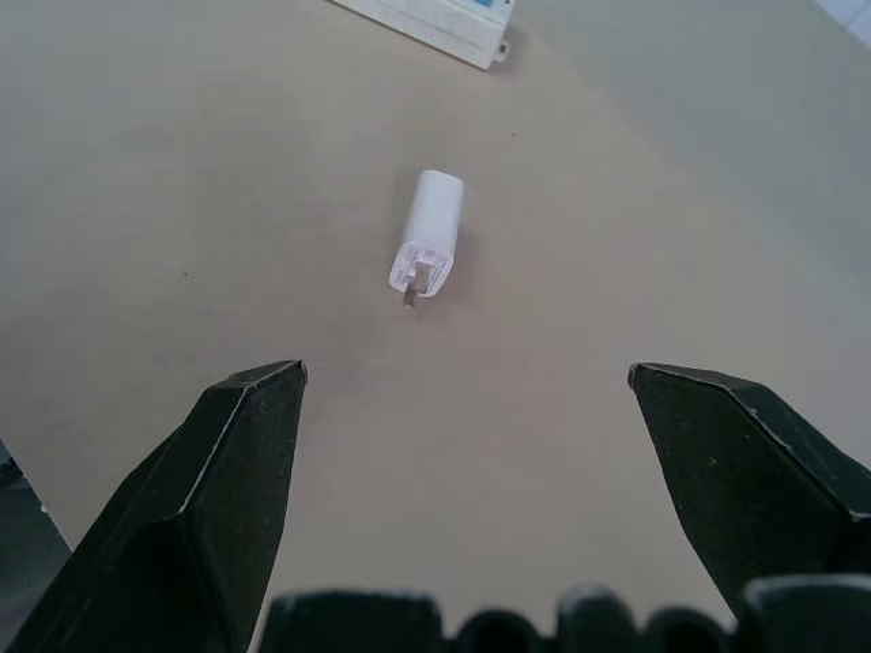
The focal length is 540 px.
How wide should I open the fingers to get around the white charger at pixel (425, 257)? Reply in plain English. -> Measured across, the white charger at pixel (425, 257) comes to 2.3 centimetres.
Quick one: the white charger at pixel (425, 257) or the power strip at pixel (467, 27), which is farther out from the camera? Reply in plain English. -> Of the power strip at pixel (467, 27) and the white charger at pixel (425, 257), the camera is farther from the power strip.
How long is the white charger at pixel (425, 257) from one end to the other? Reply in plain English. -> In the real world, the longest dimension of the white charger at pixel (425, 257) is about 6.3 centimetres.
